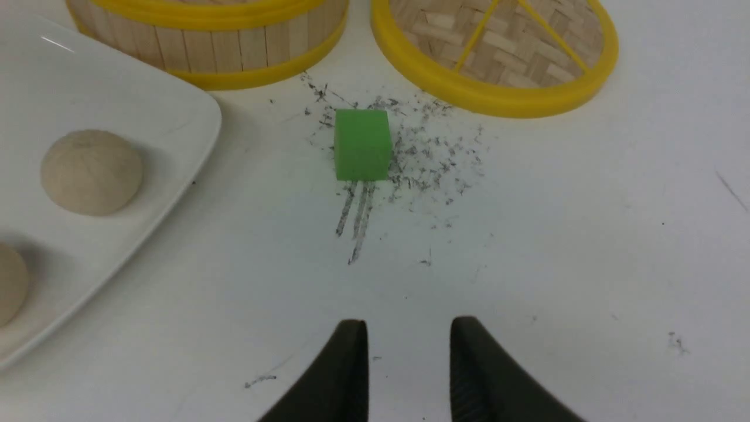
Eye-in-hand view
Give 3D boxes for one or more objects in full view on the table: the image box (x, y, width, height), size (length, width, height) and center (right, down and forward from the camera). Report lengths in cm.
- green block: [334, 110, 58, 71], [3.6, 3.4, 3.5], [-0.9, -4.2, 36.0] cm

